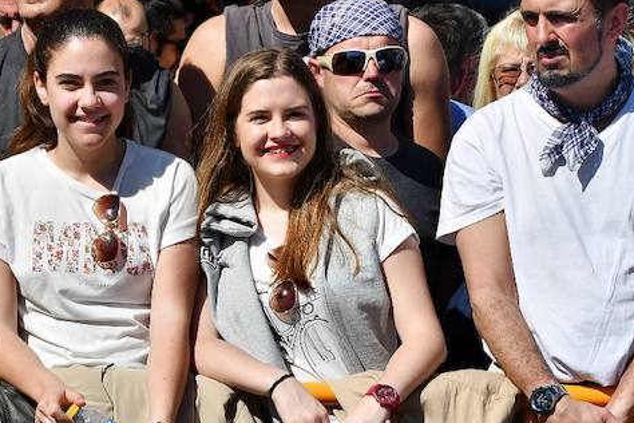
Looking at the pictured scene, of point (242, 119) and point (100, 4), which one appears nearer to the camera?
point (242, 119)

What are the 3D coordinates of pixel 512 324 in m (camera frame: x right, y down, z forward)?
(0.51, 0.29, 7.92)

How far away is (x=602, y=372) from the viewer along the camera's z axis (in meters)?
7.91

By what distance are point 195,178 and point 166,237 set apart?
1.06ft

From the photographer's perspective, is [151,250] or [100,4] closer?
[151,250]

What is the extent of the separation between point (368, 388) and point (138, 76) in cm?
197

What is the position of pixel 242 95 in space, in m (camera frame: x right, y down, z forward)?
(-0.21, -0.32, 8.42)

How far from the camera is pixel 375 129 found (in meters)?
8.93

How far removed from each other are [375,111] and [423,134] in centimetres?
82

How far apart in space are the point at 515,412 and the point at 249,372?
0.70 m

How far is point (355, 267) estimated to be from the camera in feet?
26.4

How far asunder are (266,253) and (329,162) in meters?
0.37

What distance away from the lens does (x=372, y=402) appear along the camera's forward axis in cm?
769

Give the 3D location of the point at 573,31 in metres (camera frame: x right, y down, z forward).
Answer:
(0.69, -0.48, 8.18)

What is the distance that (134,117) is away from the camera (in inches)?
362

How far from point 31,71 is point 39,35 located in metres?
0.27

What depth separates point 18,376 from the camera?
7.91 metres

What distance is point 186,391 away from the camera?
8.04 meters

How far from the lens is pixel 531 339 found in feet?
26.0

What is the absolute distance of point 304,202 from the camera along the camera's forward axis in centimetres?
826

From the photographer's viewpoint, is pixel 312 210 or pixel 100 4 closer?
pixel 312 210
